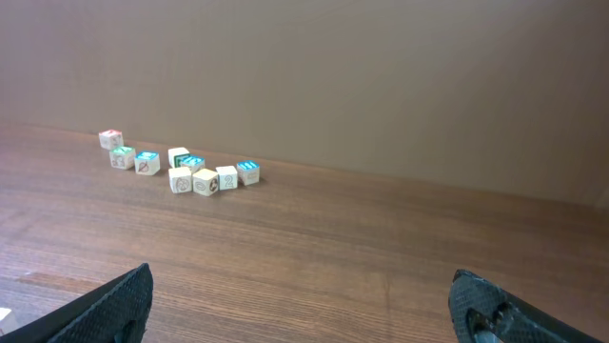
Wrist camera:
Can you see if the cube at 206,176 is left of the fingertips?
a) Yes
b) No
a
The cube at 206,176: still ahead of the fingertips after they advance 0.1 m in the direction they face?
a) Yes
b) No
a
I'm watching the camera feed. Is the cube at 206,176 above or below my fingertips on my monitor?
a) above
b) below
a
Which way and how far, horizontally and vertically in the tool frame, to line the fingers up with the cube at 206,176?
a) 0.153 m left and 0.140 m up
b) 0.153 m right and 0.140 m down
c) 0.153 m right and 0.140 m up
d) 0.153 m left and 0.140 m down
d
